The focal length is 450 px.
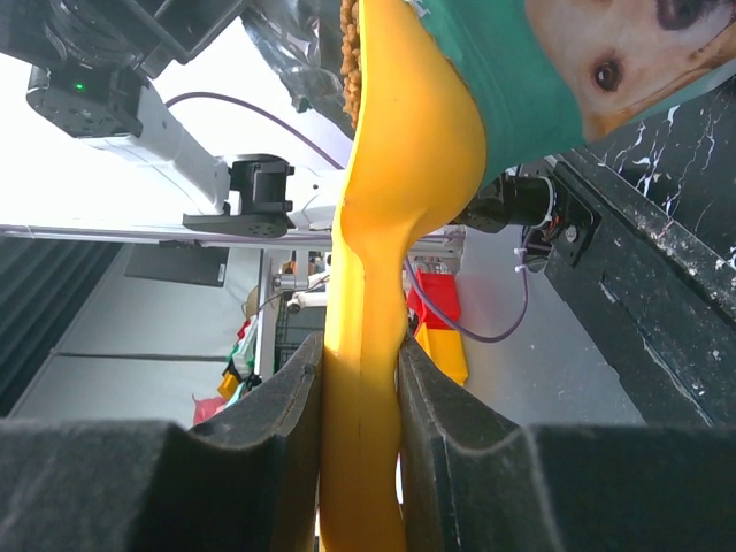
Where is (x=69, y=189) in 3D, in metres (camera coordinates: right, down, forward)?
(-0.555, -0.170, 0.829)

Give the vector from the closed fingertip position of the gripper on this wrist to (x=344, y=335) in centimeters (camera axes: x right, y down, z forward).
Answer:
(-0.5, -0.5, -2.5)

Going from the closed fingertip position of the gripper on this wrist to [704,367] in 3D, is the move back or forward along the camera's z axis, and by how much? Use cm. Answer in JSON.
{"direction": "forward", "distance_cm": 19.9}

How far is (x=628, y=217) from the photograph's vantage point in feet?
1.452

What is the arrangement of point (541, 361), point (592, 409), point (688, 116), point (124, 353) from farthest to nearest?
1. point (124, 353)
2. point (541, 361)
3. point (592, 409)
4. point (688, 116)

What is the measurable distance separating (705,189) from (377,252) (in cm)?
35.0

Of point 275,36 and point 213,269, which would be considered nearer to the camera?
point 275,36

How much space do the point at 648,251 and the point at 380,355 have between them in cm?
39.3

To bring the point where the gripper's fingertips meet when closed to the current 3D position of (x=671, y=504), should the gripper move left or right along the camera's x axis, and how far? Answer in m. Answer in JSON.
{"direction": "right", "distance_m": 0.022}

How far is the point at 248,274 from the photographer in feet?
12.989

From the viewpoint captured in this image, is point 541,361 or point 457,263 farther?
point 457,263

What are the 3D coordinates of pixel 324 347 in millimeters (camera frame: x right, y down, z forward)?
(-12, 18, 123)

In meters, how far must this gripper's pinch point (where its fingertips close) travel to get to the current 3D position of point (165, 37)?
0.186

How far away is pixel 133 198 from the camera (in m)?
0.841

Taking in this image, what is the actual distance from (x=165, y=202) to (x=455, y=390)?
0.877 meters

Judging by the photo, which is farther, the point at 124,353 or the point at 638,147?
the point at 124,353

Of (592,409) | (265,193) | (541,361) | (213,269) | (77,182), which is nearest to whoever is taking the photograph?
(592,409)

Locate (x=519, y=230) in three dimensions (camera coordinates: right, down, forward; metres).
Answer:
(0.224, -0.074, 0.671)

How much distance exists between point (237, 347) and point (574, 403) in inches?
115.28

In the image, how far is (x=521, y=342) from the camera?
0.647 metres

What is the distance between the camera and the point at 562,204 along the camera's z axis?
1.798ft

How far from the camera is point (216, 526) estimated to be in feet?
0.150

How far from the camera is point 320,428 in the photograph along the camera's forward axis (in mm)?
107

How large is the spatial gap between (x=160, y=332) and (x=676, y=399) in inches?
142.79

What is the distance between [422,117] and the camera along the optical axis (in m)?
0.128

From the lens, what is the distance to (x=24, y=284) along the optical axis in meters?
2.995

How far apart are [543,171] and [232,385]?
9.243ft
